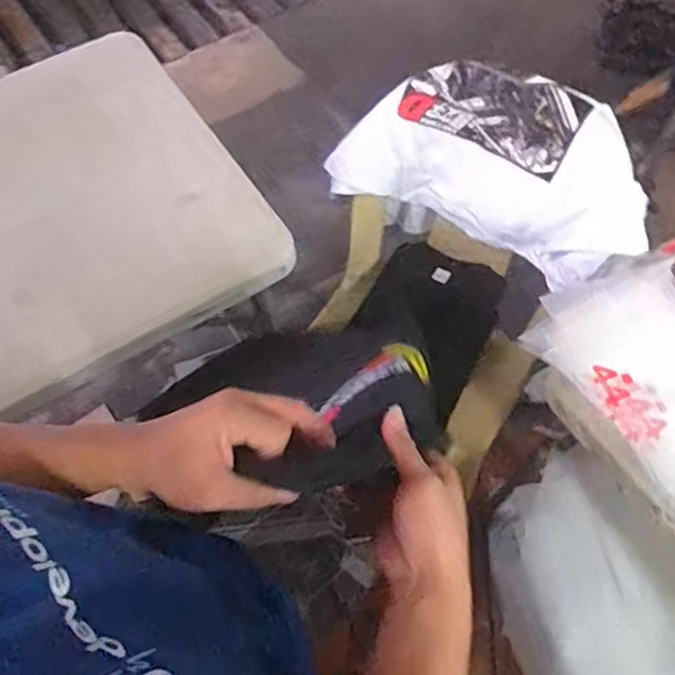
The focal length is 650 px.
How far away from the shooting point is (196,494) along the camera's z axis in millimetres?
425

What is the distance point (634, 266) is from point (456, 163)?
1.157 ft

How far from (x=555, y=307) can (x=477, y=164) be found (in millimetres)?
331

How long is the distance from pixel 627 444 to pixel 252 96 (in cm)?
203.6

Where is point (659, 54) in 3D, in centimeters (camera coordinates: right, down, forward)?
(117.2, -102.9, 235.3)

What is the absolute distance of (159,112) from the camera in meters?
1.02

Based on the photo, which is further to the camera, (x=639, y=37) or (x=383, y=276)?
(x=639, y=37)

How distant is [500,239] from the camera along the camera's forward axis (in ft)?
3.64

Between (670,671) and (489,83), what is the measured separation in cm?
89.3

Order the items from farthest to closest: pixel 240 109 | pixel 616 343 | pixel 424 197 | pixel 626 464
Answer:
1. pixel 240 109
2. pixel 424 197
3. pixel 616 343
4. pixel 626 464

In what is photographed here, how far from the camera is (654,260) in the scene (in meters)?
0.92

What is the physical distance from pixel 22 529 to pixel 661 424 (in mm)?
711

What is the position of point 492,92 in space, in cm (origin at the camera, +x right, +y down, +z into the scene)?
(24.3, -38.6, 101.6)

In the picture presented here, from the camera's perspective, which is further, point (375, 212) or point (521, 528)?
point (375, 212)

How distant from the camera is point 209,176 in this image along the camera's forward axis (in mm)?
972

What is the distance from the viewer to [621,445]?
2.483 feet

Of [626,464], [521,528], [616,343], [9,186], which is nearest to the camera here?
[626,464]

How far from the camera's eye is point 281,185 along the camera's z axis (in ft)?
7.00

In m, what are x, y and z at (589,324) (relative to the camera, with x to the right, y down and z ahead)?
(0.329, -0.017, 0.845)

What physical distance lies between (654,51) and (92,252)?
7.508 feet

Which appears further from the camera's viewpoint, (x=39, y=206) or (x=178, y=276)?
(x=39, y=206)

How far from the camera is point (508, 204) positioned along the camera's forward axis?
108.0 cm

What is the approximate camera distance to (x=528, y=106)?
99.9cm
